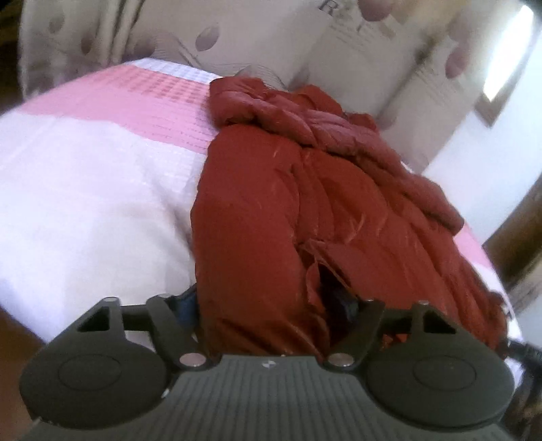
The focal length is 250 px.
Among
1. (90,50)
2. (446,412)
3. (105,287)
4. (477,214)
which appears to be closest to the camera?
(446,412)

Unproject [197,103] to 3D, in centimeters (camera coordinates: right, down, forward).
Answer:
(-12.6, -21.5, 38.8)

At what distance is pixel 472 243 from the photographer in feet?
1.95

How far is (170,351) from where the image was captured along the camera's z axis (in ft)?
0.20

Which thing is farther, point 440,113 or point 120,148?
point 440,113

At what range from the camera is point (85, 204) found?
0.16m

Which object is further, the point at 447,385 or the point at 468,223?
the point at 468,223

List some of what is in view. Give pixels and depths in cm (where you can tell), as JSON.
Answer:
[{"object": "large red padded jacket", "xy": [305, 190]}, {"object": "patterned beige curtain", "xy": [257, 41], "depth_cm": 49.5}]

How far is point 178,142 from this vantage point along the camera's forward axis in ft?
0.90

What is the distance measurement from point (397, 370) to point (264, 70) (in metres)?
0.66

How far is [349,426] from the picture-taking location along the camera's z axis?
0.04m

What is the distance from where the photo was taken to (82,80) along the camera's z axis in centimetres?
29.4

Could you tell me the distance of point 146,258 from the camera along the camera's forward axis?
15.6 centimetres

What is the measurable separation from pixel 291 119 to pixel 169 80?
33.4 centimetres

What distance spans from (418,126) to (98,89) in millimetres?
751

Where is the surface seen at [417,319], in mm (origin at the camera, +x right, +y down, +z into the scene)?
(51, 32, 74)

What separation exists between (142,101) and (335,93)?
0.46 metres

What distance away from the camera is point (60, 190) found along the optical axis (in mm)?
157
